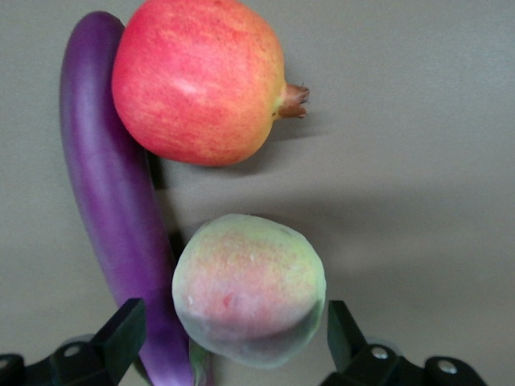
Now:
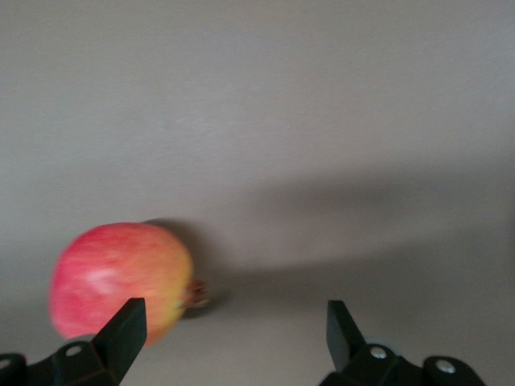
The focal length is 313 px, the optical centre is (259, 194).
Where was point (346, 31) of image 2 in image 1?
out of view
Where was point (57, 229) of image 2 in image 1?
hidden
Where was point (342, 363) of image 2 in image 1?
on the gripper
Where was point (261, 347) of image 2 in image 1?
[340, 214]
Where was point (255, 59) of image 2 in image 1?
out of view
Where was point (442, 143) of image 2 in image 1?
out of view
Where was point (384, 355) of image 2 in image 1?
on the gripper
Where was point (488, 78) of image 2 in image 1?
out of view
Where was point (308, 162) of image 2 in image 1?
out of view
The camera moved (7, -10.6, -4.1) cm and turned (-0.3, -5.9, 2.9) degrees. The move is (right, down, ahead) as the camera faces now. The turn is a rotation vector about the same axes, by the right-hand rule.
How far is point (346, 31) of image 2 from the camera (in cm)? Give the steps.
In image 1: out of view, so can't triangulate
Estimated depth: about 20.3 cm
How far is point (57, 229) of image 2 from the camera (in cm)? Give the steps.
In image 1: hidden, so can't triangulate
Estimated depth: about 23.4 cm
